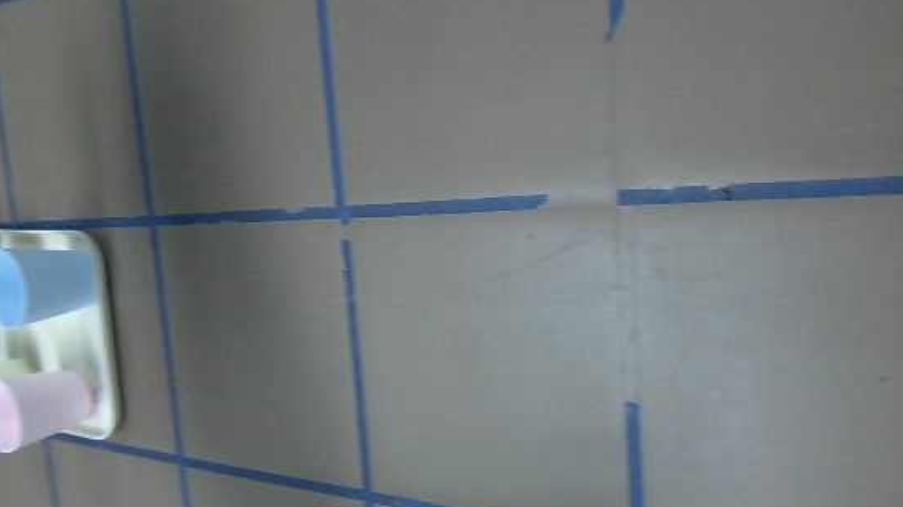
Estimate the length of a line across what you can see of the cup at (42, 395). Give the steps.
True size ≈ 6.5 cm
Edge pixels: (41, 372), (46, 436)
Size in the image = √((46 - 41)² + (436 - 372)²) = 64 px
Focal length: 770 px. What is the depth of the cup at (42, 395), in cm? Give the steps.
Depth = focal length · true size / size in the image = 770 · 6.5 / 64 = 78.2 cm
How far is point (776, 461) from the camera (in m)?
0.473
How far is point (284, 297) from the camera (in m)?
0.660
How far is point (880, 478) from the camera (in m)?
0.445
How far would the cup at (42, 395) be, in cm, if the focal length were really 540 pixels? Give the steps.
Depth = focal length · true size / size in the image = 540 · 6.5 / 64 = 54.8 cm
